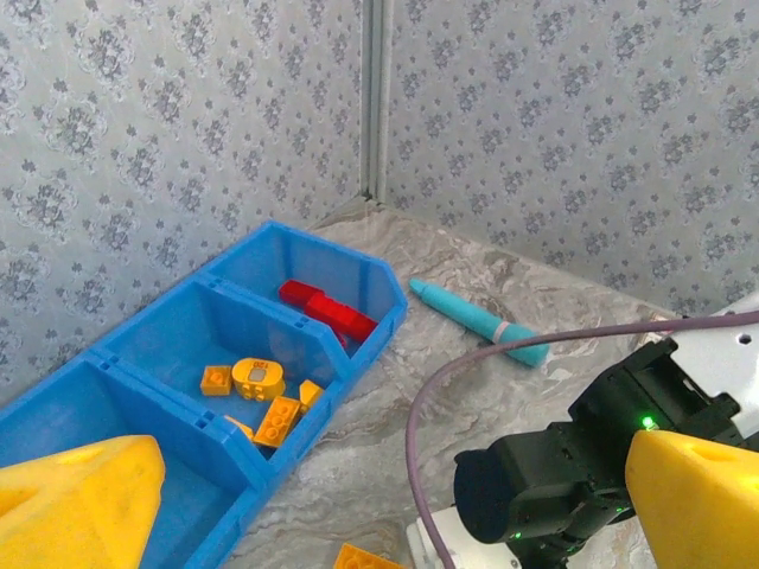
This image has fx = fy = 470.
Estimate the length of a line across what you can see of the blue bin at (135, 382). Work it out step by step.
Physical span ≈ 25.1 cm
Edges: (132, 317), (306, 453)
Span in the image = √((306 − 132)² + (453 − 317)²) = 221 px
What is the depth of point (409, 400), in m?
0.599
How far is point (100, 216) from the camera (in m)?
0.551
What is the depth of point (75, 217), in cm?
52.5
